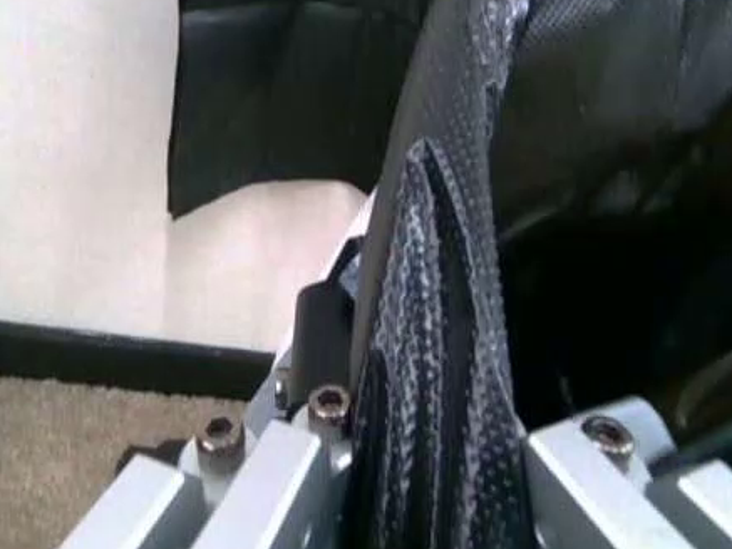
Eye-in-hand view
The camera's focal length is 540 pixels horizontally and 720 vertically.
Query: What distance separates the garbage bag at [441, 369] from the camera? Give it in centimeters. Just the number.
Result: 8.9
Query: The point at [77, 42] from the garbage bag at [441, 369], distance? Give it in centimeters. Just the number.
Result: 37.6
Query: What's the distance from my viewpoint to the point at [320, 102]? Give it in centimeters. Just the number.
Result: 41.5
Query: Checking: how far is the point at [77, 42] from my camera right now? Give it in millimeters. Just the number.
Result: 366
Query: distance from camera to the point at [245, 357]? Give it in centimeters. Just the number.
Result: 55.4
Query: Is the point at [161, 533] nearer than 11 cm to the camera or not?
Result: Yes
